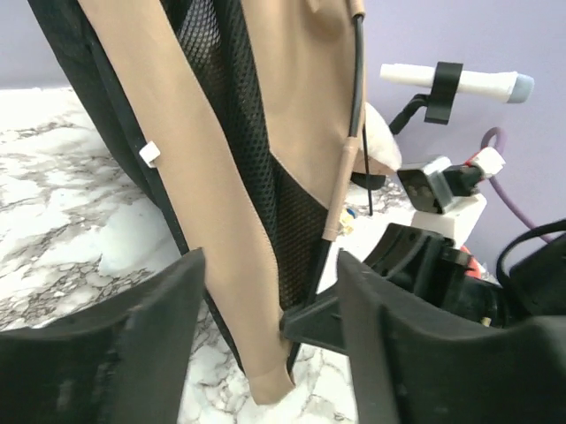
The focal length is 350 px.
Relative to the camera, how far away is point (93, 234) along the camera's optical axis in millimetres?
390

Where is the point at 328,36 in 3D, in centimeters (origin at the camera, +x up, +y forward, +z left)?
(12.5, 24.0, -3.0)

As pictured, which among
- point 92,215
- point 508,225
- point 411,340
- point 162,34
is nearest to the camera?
point 411,340

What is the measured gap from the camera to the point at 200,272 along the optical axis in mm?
144

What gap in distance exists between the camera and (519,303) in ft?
0.820

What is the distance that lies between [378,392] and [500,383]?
4.9 centimetres

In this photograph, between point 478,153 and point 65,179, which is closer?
point 478,153

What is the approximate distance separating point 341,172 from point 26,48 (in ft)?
1.570

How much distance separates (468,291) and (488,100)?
535 mm

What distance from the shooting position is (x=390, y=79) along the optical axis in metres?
0.599

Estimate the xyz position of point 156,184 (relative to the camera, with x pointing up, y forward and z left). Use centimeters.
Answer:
(2.3, 24.3, 9.0)

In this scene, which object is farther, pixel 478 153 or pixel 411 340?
pixel 478 153

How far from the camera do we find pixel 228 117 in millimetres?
232

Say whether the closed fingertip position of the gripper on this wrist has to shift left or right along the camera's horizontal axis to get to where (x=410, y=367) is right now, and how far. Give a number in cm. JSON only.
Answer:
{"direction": "right", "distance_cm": 3.0}

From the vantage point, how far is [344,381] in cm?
40.8

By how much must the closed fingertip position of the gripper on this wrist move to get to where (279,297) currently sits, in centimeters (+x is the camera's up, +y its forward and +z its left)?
(-3.8, 9.5, -0.2)

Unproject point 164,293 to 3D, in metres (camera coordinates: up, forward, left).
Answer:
(-0.023, 0.101, 0.035)

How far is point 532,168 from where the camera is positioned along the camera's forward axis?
63.0cm

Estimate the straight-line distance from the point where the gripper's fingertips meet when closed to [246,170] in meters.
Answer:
0.103

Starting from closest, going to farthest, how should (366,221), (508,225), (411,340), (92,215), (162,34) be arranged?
(411,340), (162,34), (92,215), (366,221), (508,225)

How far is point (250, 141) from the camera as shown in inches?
9.23

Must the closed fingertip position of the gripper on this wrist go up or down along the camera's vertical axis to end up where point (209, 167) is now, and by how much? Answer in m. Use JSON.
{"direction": "up", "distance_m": 0.052}

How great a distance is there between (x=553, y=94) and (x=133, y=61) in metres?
0.661

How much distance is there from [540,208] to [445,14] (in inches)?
15.92

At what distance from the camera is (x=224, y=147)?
23.6 centimetres

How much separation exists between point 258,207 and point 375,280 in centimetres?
13.9

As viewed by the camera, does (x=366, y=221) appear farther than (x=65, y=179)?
Yes
